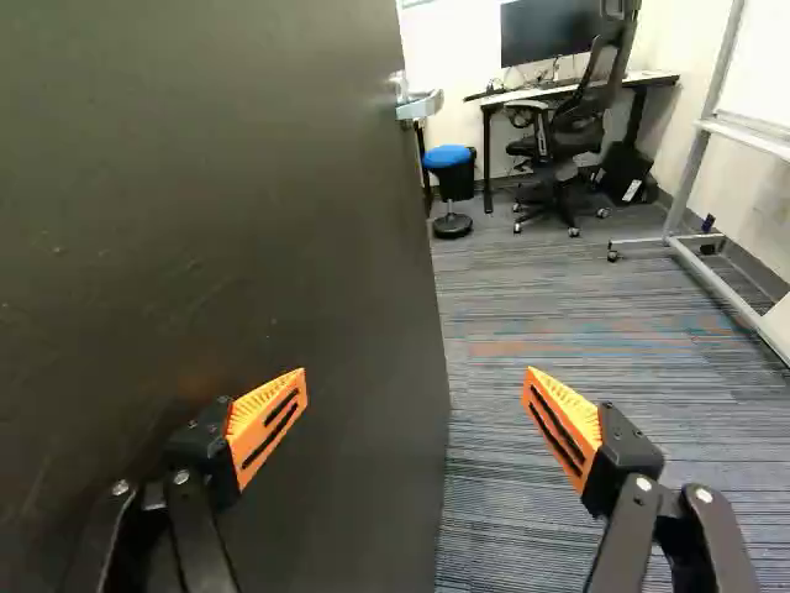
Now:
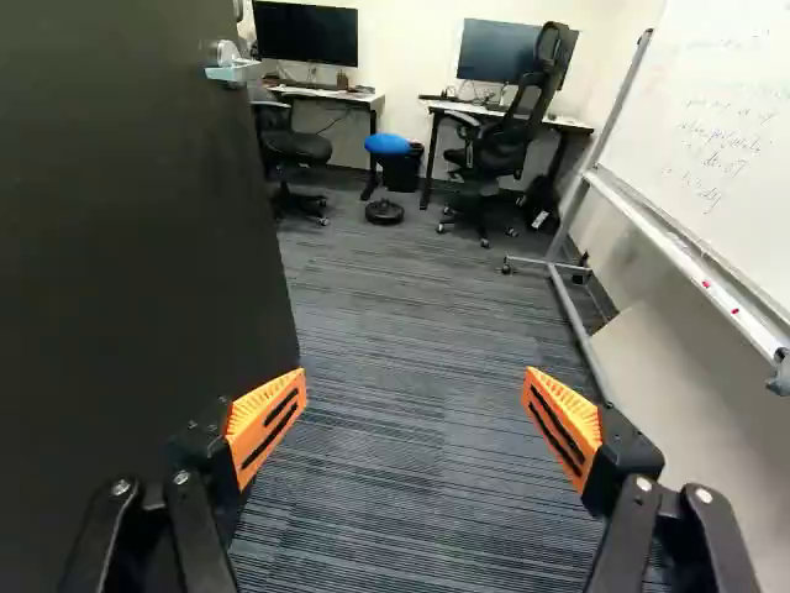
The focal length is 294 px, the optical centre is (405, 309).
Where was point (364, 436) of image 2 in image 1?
[523, 488]
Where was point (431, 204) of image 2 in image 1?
[496, 205]
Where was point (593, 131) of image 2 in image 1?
[678, 78]
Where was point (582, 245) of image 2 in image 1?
[699, 207]
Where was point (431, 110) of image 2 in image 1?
[482, 108]
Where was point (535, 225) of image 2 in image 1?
[626, 198]
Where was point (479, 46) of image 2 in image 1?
[522, 27]
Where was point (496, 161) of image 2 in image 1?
[571, 139]
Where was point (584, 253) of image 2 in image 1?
[706, 217]
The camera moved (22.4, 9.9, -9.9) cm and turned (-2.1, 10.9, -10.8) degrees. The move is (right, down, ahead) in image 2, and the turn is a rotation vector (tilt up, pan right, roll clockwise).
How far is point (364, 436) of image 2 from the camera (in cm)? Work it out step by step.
Same point in image 1: (523, 488)
Lens distortion: small
Corrected for the turn = (523, 488) rotated by (2.1, -10.9, 10.8) degrees = (429, 479)
Shift in x = 429 - 364 = 65 px
Pixels from centre = 429 - 405 = 24 px
Depth = (focal length × move right - pixels from centre × move ahead) / shift = (294 × 22.4 - 24 × (-9.9)) / 65 = (6585.6 - (-237.6)) / 65 = 6823.2 / 65 = 105.0 cm
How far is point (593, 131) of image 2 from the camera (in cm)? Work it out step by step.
Same point in image 1: (678, 78)
Lens distortion: too large to triangulate
Depth ≈ 213.9 cm
